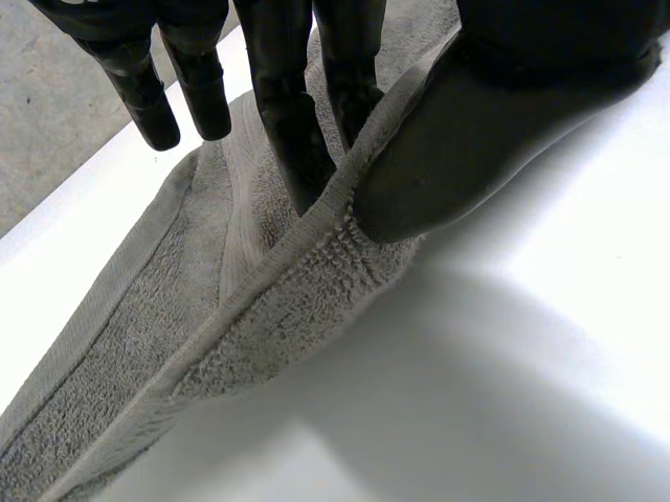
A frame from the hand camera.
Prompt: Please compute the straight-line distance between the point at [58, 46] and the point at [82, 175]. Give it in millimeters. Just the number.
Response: 171

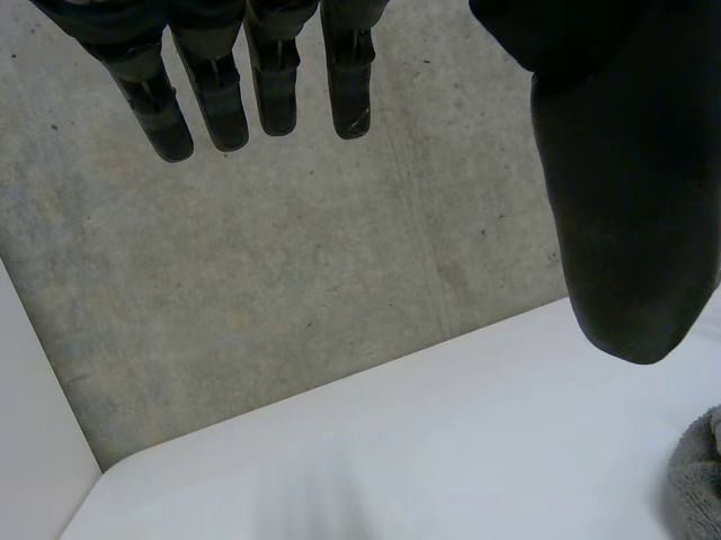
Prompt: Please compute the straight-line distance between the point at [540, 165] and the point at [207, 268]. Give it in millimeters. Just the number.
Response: 544

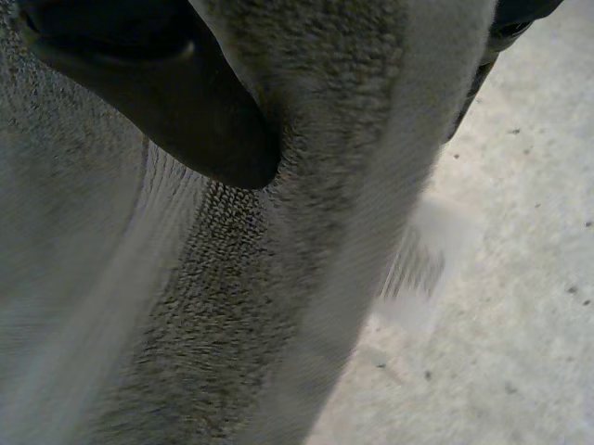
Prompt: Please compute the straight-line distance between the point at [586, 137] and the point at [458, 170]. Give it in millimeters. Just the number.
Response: 210

